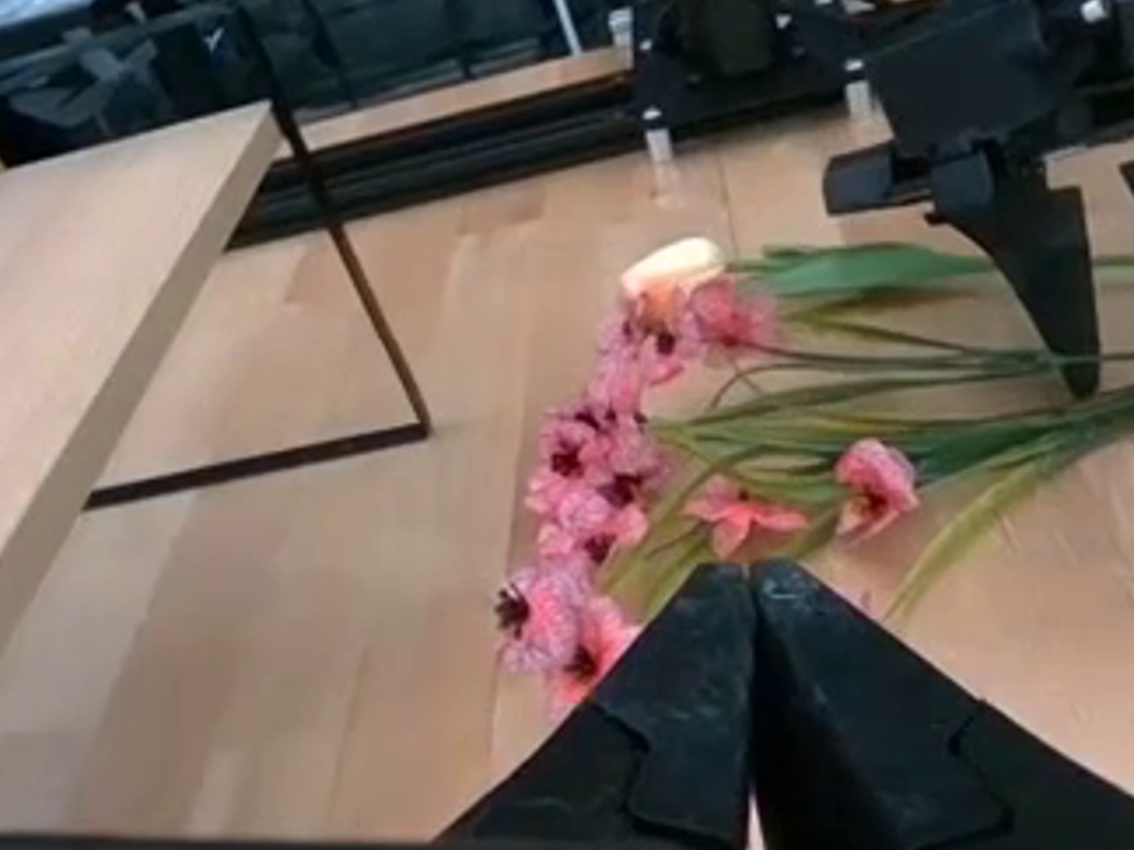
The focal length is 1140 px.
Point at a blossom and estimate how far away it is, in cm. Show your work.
Pixel: (544, 596)
Edge pixels: (542, 564), (542, 669)
Apparent size = 669 - 564 = 105 px
Physical size ≈ 2.9 cm
Distance from the camera = focal length * physical size / apparent size = 1140 * 2.9 / 105 = 31.5 cm
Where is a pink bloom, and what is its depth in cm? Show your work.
Pixel: (869, 466)
Edge pixels: (870, 438), (881, 528)
Apparent size = sqrt((881 - 870)^2 + (528 - 438)^2) = 91 px
Physical size ≈ 2.8 cm
Distance from the camera = focal length * physical size / apparent size = 1140 * 2.8 / 91 = 35.1 cm
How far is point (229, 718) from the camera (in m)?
0.362
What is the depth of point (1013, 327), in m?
0.413
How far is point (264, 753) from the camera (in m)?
0.347
